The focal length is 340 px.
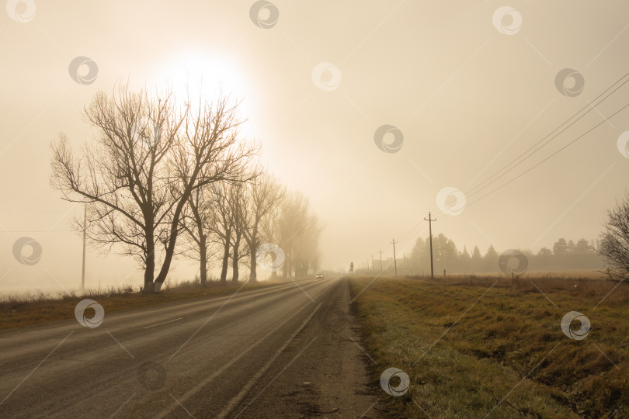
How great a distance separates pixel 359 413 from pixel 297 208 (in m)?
57.9

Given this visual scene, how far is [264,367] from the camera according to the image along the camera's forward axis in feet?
21.5

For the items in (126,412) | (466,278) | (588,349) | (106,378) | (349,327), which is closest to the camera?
(126,412)

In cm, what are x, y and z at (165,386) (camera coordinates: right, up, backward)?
(-226, -270, -518)

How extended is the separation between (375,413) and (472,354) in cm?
563

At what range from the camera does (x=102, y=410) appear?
13.8 ft

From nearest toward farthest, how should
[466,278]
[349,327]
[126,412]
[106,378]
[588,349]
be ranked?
[126,412]
[106,378]
[588,349]
[349,327]
[466,278]

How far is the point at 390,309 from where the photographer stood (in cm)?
1727

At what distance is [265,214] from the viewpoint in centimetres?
4853

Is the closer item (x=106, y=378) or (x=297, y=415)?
(x=297, y=415)

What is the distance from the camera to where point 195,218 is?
92.9 ft

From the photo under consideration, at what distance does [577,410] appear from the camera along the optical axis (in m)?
5.59

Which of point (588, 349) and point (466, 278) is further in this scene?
point (466, 278)

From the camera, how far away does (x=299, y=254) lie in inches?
2894

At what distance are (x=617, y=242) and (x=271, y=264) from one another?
48.3 m

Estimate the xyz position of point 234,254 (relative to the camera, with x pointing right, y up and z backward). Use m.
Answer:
(-9.65, -5.42, -41.31)

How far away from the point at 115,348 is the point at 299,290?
24.7 meters

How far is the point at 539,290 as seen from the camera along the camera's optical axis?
58.3ft

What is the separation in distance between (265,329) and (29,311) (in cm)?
1154

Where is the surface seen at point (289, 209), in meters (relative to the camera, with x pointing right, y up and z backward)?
(-4.48, 0.07, -60.44)

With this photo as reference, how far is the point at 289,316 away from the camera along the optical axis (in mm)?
13992

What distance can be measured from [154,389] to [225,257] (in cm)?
3491

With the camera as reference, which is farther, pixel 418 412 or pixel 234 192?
pixel 234 192
